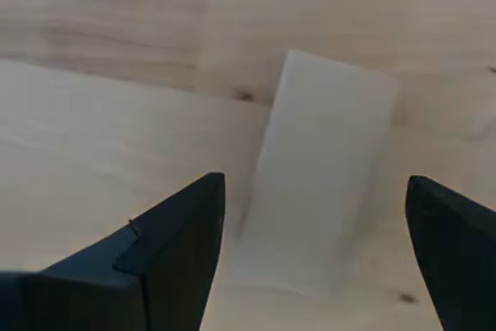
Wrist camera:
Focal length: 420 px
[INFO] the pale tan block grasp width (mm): 34
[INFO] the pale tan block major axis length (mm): 75
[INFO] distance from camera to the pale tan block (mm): 129
